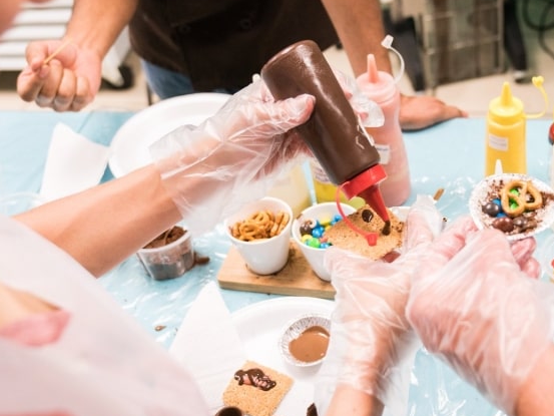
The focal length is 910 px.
Planning a pinch grasp on the chocolate squeeze bottle at column 329, row 122: how wide is it in centimeters?

5 centimeters.

The length of the chocolate squeeze bottle at column 329, row 122 is what in centimeters?

19 centimeters.

which is nearer, the pink squeeze bottle at column 388, row 133 or the clear plastic glove at column 375, row 319

The clear plastic glove.

